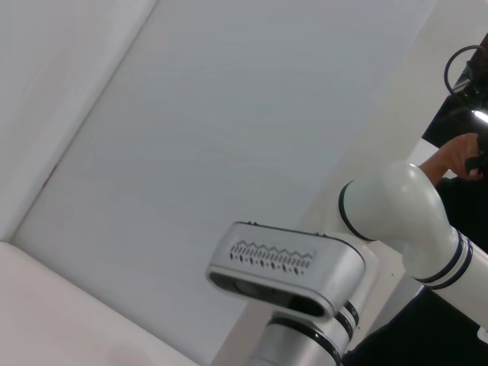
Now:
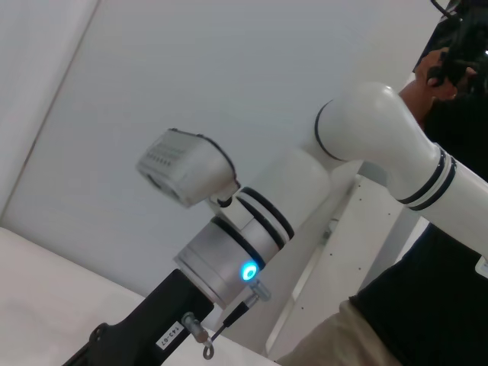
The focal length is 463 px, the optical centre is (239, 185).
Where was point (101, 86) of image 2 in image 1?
[126, 119]
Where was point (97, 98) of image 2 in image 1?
[121, 130]
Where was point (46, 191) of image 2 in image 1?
[60, 213]
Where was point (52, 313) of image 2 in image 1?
[53, 332]
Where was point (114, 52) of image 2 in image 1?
[142, 89]
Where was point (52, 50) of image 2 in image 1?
[86, 82]
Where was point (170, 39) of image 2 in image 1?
[195, 82]
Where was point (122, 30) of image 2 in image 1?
[151, 70]
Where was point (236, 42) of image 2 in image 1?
[256, 90]
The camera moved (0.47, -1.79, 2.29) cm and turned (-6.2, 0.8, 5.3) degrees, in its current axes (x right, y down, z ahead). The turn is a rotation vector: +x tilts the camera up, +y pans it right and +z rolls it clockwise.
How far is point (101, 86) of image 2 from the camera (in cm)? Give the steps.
Same point in image 1: (126, 119)
Lens distortion: small
With the camera's turn undone = (126, 119) rotated by (6.2, -0.8, -5.3) degrees = (109, 78)
Disparity in x = 109 - 101 = 8 px, too small to triangulate
Depth ≈ 70.4 cm
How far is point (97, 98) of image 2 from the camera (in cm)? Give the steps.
Same point in image 1: (121, 130)
Lens distortion: small
With the camera's turn undone = (121, 130) rotated by (6.2, -0.8, -5.3) degrees = (105, 90)
Disparity in x = 105 - 97 = 8 px, too small to triangulate
Depth ≈ 70.7 cm
